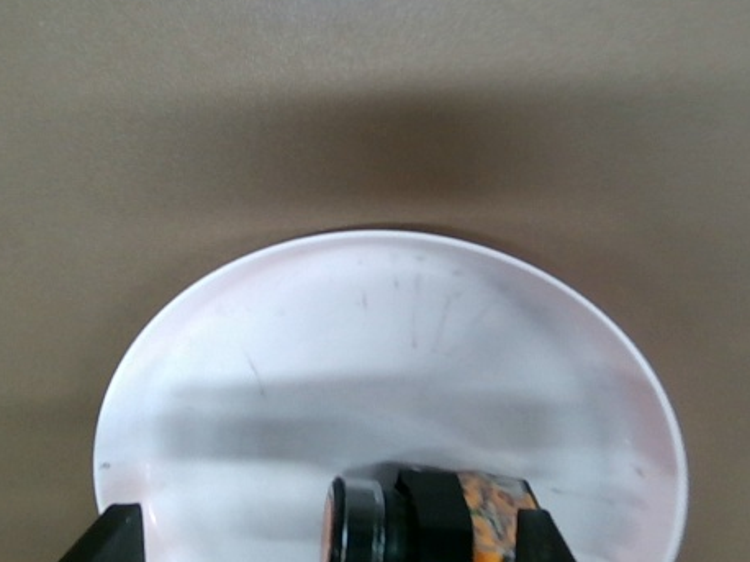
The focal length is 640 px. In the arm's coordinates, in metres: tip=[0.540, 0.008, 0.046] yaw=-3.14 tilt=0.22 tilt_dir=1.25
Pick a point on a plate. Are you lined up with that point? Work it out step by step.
Plate: pixel (325, 356)
Going straight down, the gripper lands at: (352, 428)
Gap right in the picture ≈ -0.008 m
Gap up in the picture ≈ 0.027 m
Picture right, in the arm's axes = (cos(yaw), sin(yaw)) = (cos(-3.14), sin(-3.14)) = (-1.000, -0.002)
Picture up, in the arm's axes = (-sin(yaw), cos(yaw)) = (0.002, -1.000)
Move = gap right × picture right + gap up × picture up = -0.008 × (-1.000, -0.002) + 0.027 × (0.002, -1.000) = (0.008, -0.027) m
Target = tip + move = (0.540, 0.008) + (0.008, -0.027) = (0.548, -0.019) m
Distance to move = √(0.008² + (-0.027)²) = 0.028 m
Lined up (within 0.02 m)? 0.028 ≥ 0.02, so no
